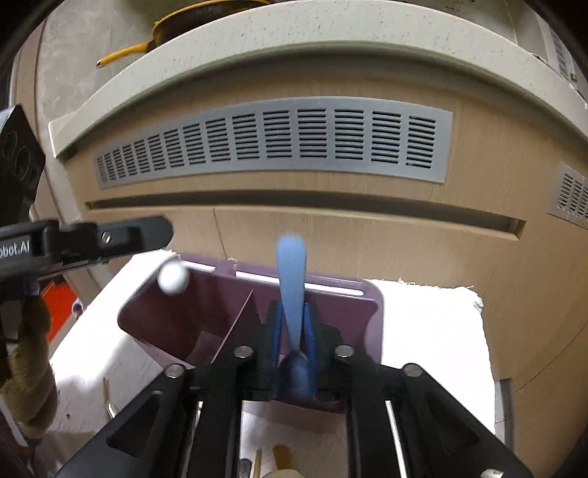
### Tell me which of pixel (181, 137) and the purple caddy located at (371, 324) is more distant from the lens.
pixel (181, 137)

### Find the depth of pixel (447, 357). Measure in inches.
~7.3 in

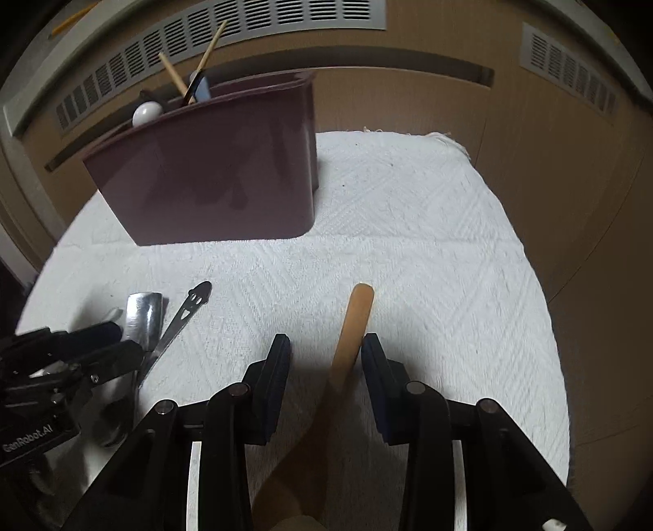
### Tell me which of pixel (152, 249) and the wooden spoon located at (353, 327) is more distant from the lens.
pixel (152, 249)

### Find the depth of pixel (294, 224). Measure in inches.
~6.6 in

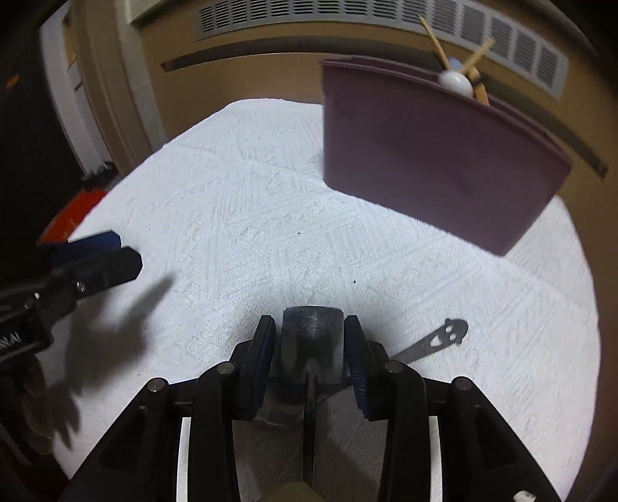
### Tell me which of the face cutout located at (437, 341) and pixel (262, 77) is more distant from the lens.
pixel (262, 77)

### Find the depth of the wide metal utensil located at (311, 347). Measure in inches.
~4.4 in

